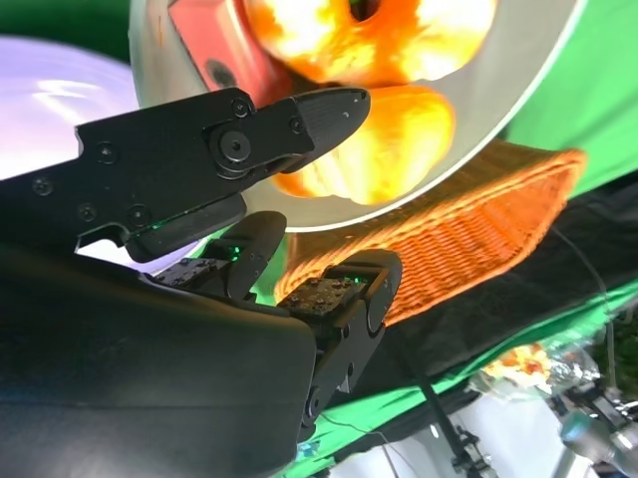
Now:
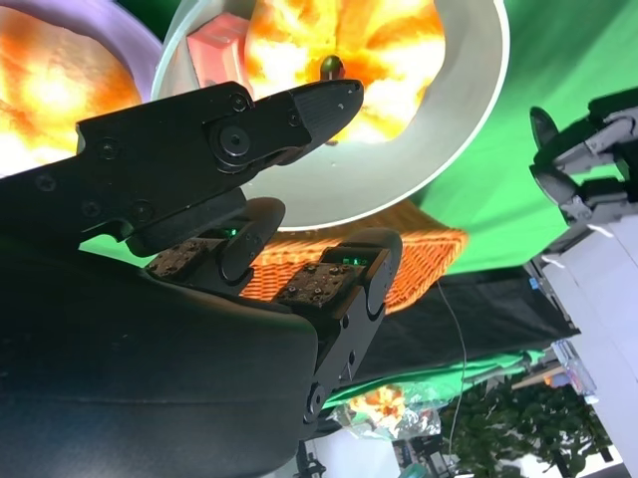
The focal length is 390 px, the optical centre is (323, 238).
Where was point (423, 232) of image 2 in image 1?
[526, 168]
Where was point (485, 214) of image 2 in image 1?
[589, 120]
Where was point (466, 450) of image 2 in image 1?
[625, 380]
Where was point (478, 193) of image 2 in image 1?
[575, 98]
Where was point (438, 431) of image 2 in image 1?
[596, 375]
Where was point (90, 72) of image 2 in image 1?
hidden
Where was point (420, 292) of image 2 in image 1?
[539, 236]
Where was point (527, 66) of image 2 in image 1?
out of view
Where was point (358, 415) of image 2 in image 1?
[497, 379]
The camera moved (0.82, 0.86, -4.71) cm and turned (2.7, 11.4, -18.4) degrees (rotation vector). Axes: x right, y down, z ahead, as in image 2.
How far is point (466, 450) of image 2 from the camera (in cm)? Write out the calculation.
In image 1: (625, 380)
Lens distortion: small
With the camera's turn undone = (625, 380) rotated by (-2.7, -11.4, 18.4) degrees = (467, 454)
Shift in y = 454 - 450 = 4 px, too small to triangulate
Depth by eye ≈ 373.6 cm
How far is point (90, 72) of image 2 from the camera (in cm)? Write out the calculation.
In image 1: hidden, so can't triangulate
Depth by eye ≈ 21.5 cm
